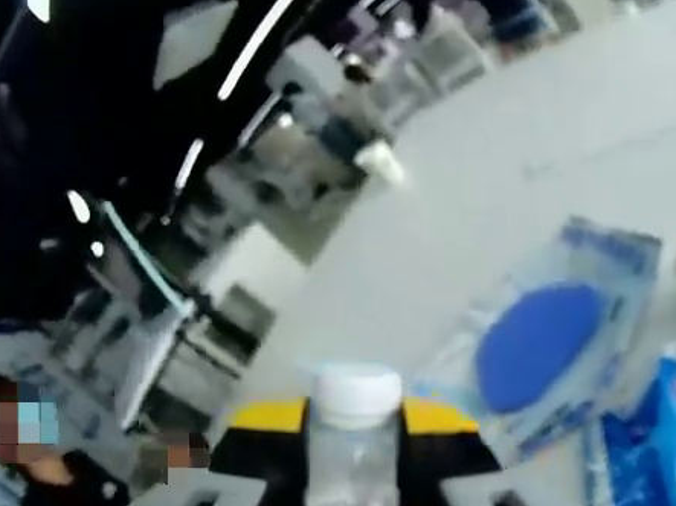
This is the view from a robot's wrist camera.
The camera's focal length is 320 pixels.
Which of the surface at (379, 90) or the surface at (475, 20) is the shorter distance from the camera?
The surface at (475, 20).
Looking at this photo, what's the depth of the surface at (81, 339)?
11 feet.
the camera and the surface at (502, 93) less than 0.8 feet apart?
No.
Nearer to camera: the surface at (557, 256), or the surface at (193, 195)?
The surface at (557, 256).
